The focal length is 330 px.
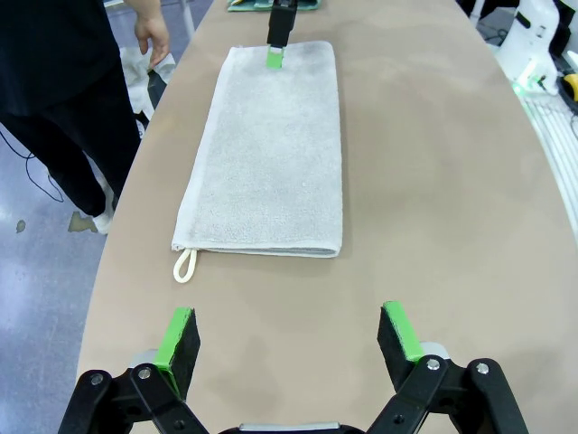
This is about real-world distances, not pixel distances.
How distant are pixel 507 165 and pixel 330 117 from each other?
0.256 meters

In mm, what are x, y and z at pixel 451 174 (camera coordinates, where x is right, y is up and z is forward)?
(203, 60, 371)

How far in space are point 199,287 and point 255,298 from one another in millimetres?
58

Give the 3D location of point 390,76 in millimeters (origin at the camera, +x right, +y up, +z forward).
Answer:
(160, 229, 461)

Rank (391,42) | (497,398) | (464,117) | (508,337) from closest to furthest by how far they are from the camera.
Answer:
1. (497,398)
2. (508,337)
3. (464,117)
4. (391,42)

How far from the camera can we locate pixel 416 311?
0.296m

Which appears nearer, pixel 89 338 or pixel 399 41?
pixel 89 338

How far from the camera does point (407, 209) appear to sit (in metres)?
0.350

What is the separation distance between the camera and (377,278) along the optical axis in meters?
0.315

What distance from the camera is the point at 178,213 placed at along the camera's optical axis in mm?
354

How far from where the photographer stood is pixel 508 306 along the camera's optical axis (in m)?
0.291

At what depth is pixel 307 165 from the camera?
0.380 meters

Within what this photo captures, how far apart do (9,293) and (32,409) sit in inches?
23.87

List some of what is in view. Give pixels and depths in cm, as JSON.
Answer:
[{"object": "cream-white towel", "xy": [270, 153], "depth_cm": 39.0}]

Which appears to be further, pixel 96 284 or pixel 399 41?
pixel 399 41

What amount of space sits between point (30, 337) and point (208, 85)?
1.459 meters

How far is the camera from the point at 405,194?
0.359 metres

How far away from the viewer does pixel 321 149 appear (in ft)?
1.282
